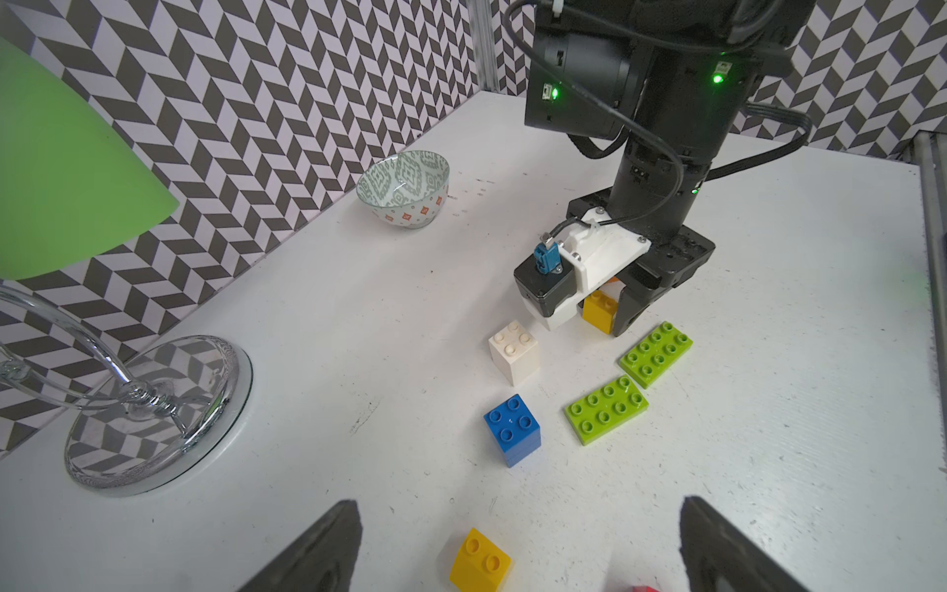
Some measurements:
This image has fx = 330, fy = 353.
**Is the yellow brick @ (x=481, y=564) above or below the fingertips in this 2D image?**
below

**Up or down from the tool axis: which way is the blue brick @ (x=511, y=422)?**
down

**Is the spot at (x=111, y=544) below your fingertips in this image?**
yes

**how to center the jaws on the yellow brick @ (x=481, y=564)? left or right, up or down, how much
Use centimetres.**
left 1.2 cm / down 13.9 cm

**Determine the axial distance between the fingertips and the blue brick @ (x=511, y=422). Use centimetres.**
12.1 cm

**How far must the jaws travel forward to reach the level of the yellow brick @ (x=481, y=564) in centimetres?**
5.9 cm

